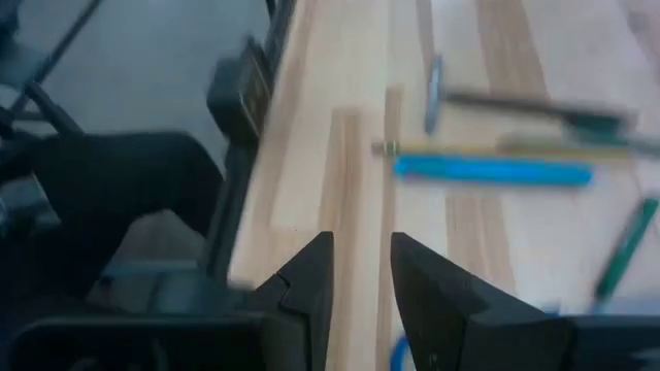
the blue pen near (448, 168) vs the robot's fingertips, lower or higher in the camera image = higher
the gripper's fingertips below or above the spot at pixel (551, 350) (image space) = above
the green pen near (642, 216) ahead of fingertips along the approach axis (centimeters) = 9.9
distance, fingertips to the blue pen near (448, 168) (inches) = 5.8
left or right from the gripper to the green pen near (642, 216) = right
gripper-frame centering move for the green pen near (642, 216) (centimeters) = right by 19.0, then down by 3.7
